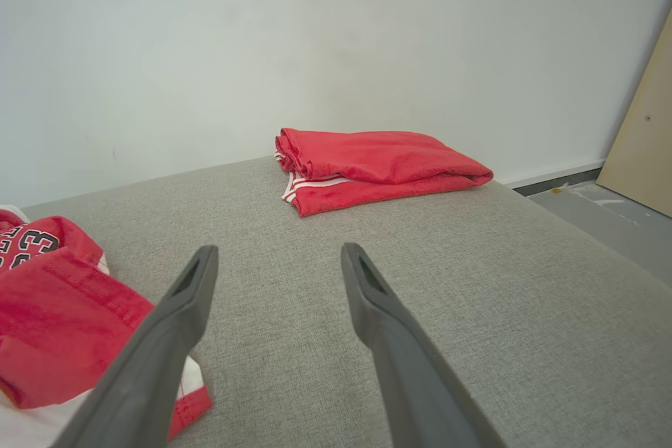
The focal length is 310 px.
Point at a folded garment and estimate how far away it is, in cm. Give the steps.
Pixel: (379, 161)
Opposite edges: (286, 172), (493, 177)
Apparent size = √((493 - 286)² + (177 - 172)²) = 207 px
True size ≈ 22.5 cm
Depth = focal length · true size / apparent size = 310 · 22.5 / 207 = 33.7 cm
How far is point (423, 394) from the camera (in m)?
0.063
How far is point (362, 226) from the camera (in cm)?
27.3
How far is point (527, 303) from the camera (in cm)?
19.7
